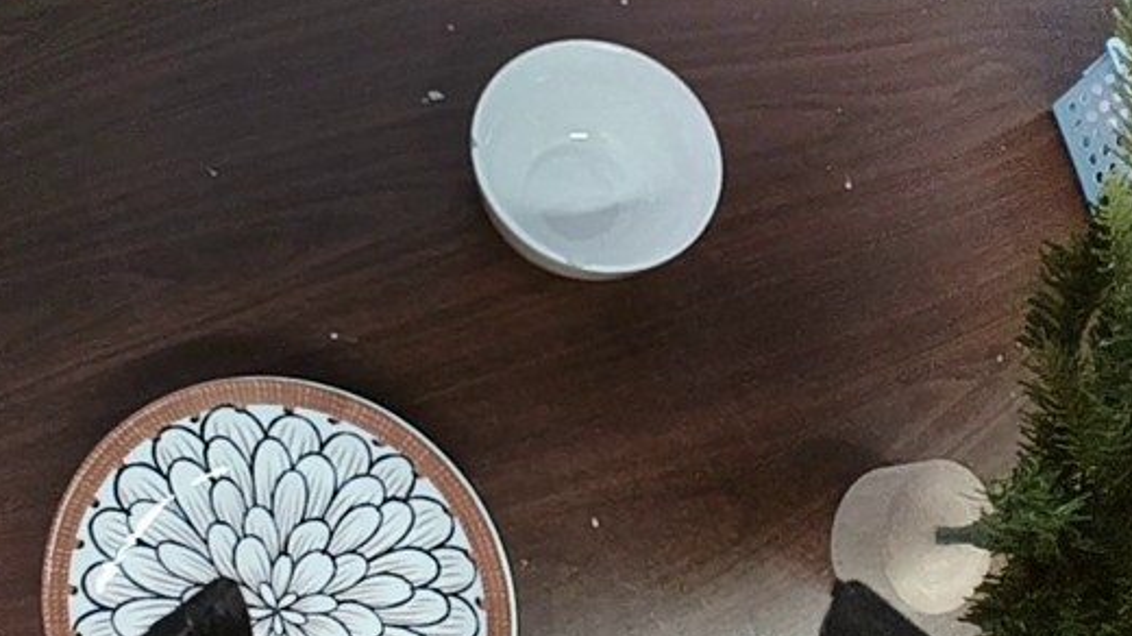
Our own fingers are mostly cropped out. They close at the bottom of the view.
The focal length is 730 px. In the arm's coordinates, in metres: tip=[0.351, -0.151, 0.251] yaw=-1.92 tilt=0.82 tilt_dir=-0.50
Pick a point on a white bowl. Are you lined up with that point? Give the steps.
White bowl: at (595, 151)
Where the gripper would land if it went straight down: (455, 565)
Offset right in the picture: about 0.065 m
Offset up in the picture: about 0.204 m
Picture right, in the arm's axes = (cos(yaw), sin(yaw)) = (cos(-1.92), sin(-1.92)) = (-0.342, -0.940)
Picture up, in the arm's axes = (-sin(yaw), cos(yaw)) = (0.940, -0.342)
Move = offset right * picture right + offset up * picture up = 0.065 * (-0.342, -0.940) + 0.204 * (0.940, -0.342) = (0.170, -0.131) m
New position = tip + move = (0.351, -0.151) + (0.170, -0.131) = (0.521, -0.282) m
Distance to move = sqrt(0.170^2 + (-0.131)^2) = 0.215 m
Lined up (within 0.02 m)? 0.215 >= 0.02, so no
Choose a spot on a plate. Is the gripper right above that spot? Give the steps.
Plate: at (286, 488)
Where the gripper would land if it went straight down: (455, 565)
Offset right in the picture: about -0.076 m
Offset up in the picture: about 0.030 m
Picture right, in the arm's axes = (cos(yaw), sin(yaw)) = (cos(-1.92), sin(-1.92)) = (-0.342, -0.940)
Picture up, in the arm's axes = (-sin(yaw), cos(yaw)) = (0.940, -0.342)
Move = offset right * picture right + offset up * picture up = -0.076 * (-0.342, -0.940) + 0.030 * (0.940, -0.342) = (0.054, 0.061) m
New position = tip + move = (0.351, -0.151) + (0.054, 0.061) = (0.405, -0.090) m
Distance to move = sqrt(0.054^2 + 0.061^2) = 0.081 m
Lined up (within 0.02 m)? 0.081 >= 0.02, so no
